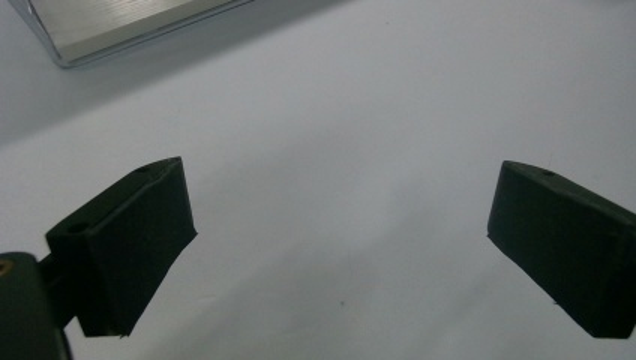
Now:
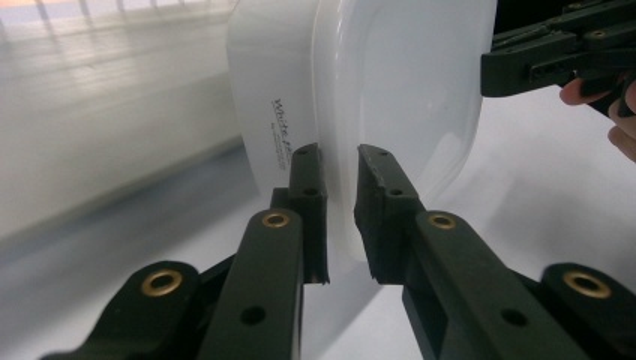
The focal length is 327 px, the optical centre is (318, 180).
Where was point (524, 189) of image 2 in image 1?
out of view
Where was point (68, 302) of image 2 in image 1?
[188, 60]
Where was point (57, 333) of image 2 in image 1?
[183, 73]
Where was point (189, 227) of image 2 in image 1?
[266, 25]
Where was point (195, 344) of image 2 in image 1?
on the gripper
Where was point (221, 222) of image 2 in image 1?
[290, 22]
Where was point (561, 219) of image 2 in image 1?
out of view
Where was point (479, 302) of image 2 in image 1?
on the gripper
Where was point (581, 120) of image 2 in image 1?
out of view
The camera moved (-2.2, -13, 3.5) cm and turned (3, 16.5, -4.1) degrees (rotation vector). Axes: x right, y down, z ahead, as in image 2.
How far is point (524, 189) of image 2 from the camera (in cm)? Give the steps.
Same point in image 1: out of view, so can't triangulate
Estimated depth ≈ 29.0 cm
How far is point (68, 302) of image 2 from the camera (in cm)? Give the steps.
Same point in image 1: (188, 60)
Lens distortion: small
Without the rotation = (188, 60) rotated by (-3, -16.5, 4.1) degrees = (76, 46)
Parallax in y = 46 − 302 = -256 px
Pixels from centre = 46 − 180 = -134 px
Depth = (focal length × move down − pixels from centre × move ahead) ÷ parallax = (327 × (-13) − (-134) × 3.5) ÷ (-256) = (-4251 − (-469)) ÷ (-256) = -3782 ÷ (-256) = 14.8 cm
